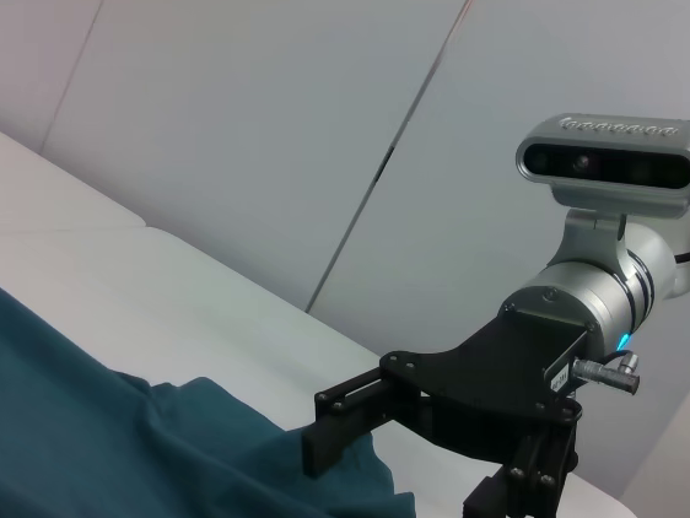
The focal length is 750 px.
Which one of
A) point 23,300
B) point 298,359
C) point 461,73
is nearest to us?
point 23,300

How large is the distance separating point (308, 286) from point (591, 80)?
356mm

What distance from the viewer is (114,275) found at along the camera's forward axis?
627 millimetres

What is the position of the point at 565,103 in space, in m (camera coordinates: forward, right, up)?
(0.749, 0.216, 0.153)

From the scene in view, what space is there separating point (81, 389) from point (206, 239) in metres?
0.438

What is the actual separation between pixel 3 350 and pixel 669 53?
632 mm

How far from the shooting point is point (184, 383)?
0.500m

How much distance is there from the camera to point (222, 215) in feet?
2.762

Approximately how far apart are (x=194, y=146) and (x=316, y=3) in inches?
8.08

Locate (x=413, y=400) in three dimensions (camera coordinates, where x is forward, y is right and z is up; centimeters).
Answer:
(32.3, 2.9, -6.1)

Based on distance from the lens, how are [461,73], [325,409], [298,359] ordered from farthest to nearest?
[461,73] > [298,359] > [325,409]

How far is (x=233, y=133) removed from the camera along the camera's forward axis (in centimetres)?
82.9

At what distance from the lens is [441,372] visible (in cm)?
32.6

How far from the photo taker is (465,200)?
30.71 inches

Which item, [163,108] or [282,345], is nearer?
[282,345]

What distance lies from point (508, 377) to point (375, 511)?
158mm

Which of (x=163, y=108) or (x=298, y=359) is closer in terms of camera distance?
(x=298, y=359)

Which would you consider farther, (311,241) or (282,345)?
(311,241)

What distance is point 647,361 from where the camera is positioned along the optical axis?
29.13 inches

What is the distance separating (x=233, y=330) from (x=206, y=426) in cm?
20.2

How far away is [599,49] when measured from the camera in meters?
0.737

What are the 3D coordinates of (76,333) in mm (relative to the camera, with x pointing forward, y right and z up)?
(496, -179, -50)

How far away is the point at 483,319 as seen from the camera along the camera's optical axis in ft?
2.585
